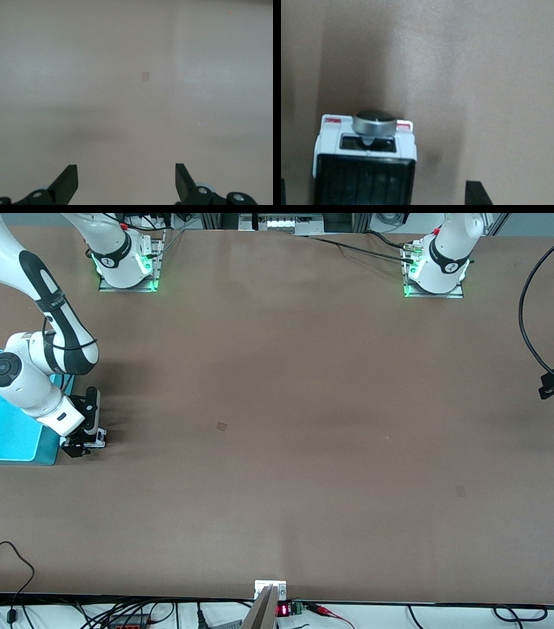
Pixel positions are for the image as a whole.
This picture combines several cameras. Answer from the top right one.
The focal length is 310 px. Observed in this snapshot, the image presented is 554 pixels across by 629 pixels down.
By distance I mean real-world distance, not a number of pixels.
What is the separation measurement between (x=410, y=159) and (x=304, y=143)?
0.235 ft

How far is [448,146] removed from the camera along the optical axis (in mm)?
191

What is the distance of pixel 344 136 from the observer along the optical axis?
0.453 ft

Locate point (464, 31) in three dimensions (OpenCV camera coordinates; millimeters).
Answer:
(27, -41, 176)

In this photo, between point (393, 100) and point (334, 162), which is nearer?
point (334, 162)

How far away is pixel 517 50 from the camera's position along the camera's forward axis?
18.5cm

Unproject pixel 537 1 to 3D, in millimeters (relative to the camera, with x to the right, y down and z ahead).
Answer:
(71, -60, 181)

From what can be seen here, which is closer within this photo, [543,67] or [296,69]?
[296,69]

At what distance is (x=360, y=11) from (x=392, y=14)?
1.7 cm

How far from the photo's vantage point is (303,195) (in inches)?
7.06

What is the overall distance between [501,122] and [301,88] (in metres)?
0.120

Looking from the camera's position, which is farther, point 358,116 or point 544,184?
point 544,184

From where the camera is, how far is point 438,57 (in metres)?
0.177

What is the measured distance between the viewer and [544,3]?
18.2cm

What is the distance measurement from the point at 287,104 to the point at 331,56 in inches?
1.42

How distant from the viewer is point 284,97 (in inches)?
6.48

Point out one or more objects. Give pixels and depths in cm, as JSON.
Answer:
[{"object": "jeep", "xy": [364, 202], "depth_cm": 13.4}]

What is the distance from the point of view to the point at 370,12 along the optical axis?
163 mm
